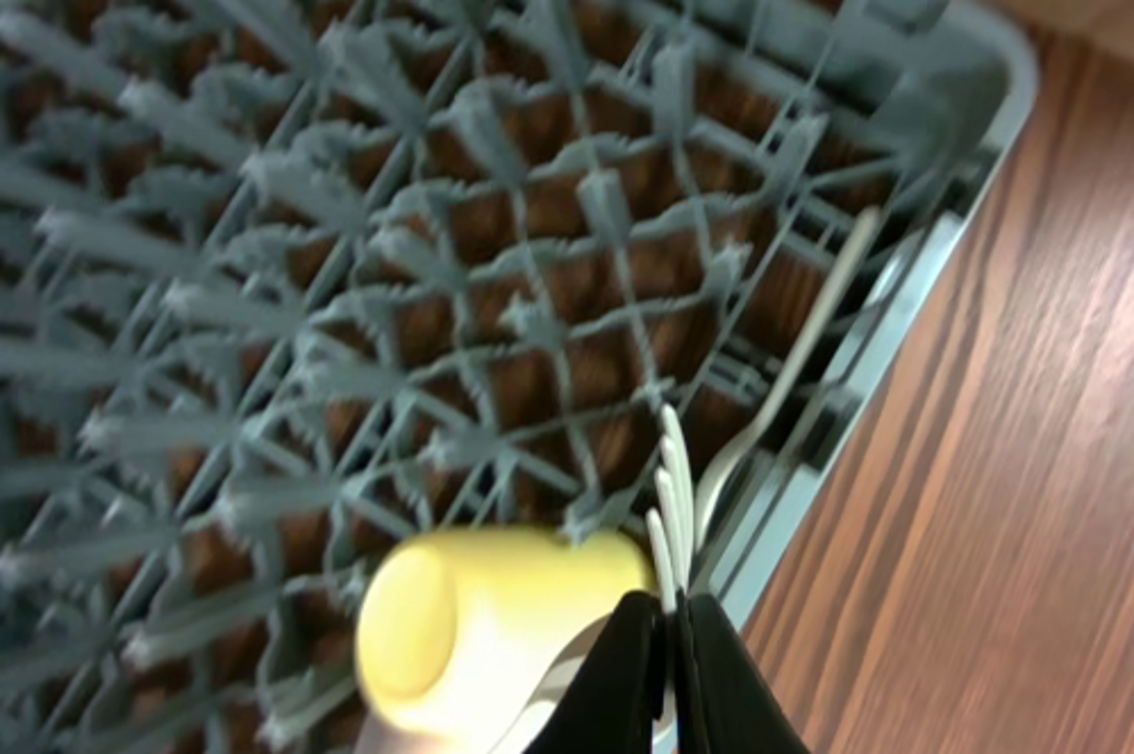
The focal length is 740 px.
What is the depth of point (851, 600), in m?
0.333
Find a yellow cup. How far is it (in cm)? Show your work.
Location: (482, 598)
Opposite edges: (416, 537), (546, 668)
Apparent size = sqrt((546 - 416)^2 + (668 - 537)^2) = 185 px
Actual size ≈ 5.6 cm
Distance = focal length * actual size / apparent size = 740 * 5.6 / 185 = 22.4 cm
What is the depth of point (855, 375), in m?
0.237
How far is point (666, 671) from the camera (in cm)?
8.6
